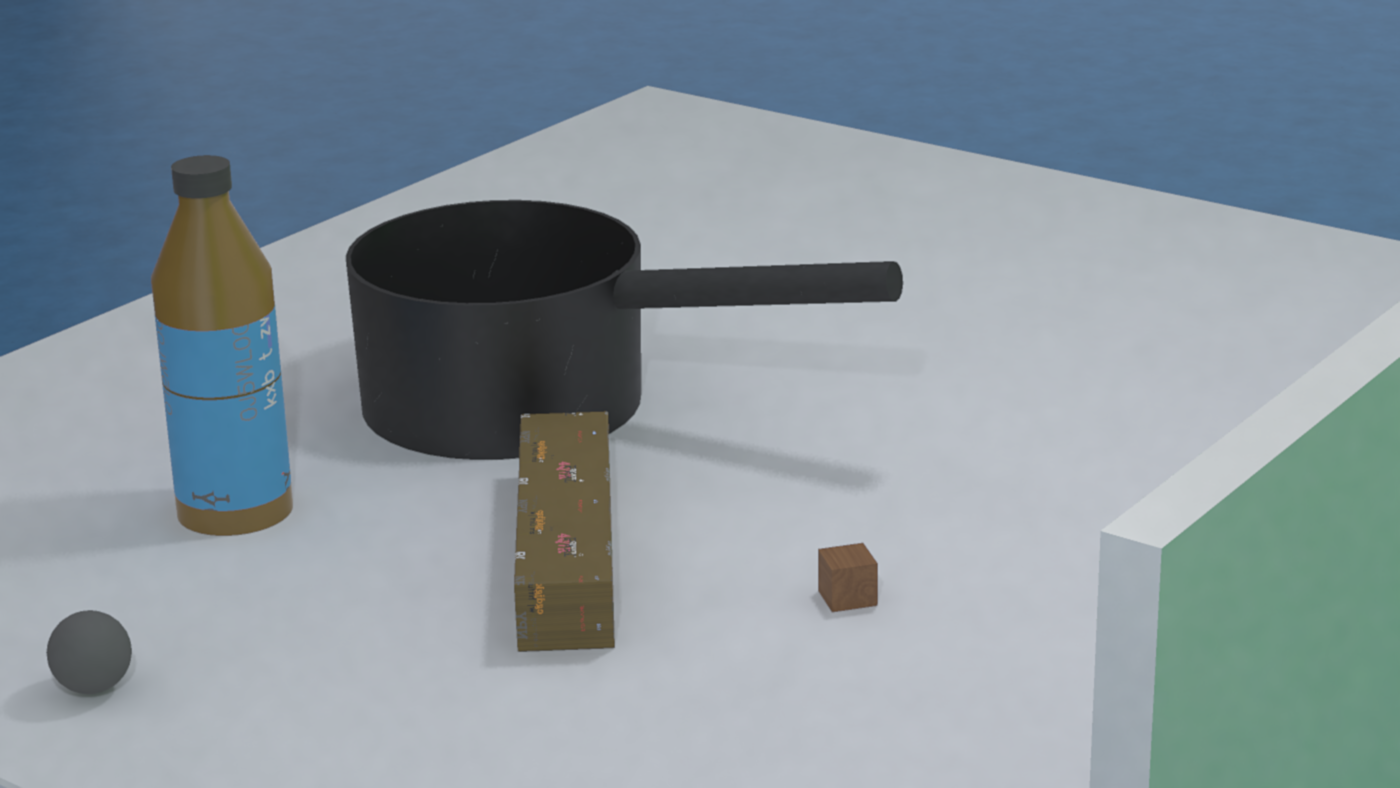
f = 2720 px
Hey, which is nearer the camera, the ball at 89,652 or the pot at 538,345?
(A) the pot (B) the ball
B
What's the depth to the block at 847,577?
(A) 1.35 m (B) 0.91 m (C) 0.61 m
A
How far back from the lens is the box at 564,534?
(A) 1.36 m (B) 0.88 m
A
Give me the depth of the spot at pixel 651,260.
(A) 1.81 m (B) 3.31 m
A
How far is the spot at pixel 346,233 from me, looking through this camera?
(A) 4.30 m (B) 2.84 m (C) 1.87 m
C
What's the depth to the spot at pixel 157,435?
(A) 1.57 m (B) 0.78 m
A
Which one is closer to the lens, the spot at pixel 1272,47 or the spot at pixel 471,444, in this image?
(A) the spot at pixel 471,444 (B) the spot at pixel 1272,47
A
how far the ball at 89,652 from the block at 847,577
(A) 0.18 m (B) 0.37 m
B
